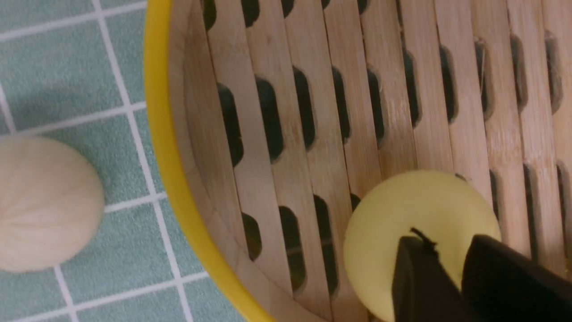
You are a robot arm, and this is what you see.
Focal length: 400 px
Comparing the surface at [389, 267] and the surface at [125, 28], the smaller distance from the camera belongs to the surface at [389, 267].
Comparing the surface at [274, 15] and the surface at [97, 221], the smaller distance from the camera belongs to the surface at [274, 15].
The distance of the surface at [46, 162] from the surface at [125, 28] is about 6.5 cm.
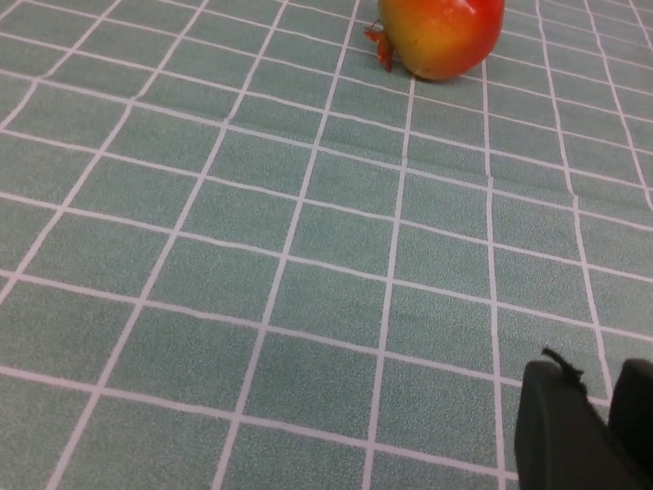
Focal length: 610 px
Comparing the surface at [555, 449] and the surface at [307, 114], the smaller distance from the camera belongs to the surface at [555, 449].
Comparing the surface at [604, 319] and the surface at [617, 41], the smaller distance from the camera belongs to the surface at [604, 319].
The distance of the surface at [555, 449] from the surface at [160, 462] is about 15.1 cm.
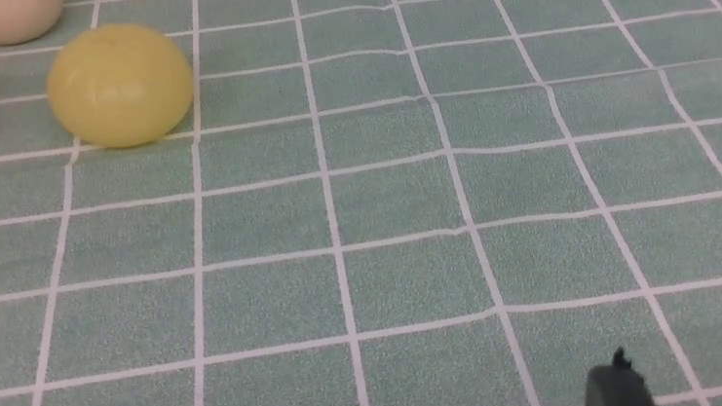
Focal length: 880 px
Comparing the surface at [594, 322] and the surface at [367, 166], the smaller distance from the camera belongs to the surface at [594, 322].
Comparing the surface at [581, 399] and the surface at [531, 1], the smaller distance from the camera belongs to the surface at [581, 399].
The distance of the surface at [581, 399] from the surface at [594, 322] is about 3.0 cm.
